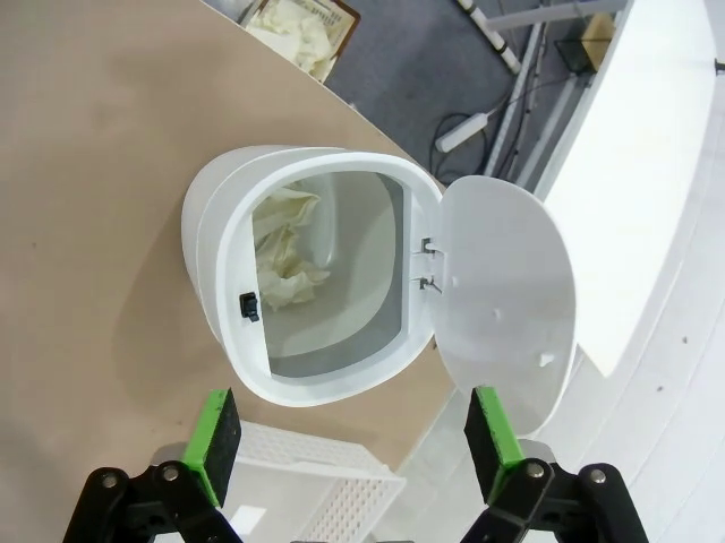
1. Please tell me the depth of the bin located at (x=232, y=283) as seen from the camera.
Around 18cm
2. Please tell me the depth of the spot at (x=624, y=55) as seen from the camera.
Around 50cm
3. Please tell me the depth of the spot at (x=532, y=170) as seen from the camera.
Around 177cm
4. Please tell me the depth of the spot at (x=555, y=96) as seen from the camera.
Around 174cm
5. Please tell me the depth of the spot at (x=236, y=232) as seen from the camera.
Around 17cm
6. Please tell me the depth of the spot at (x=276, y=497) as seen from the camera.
Around 41cm
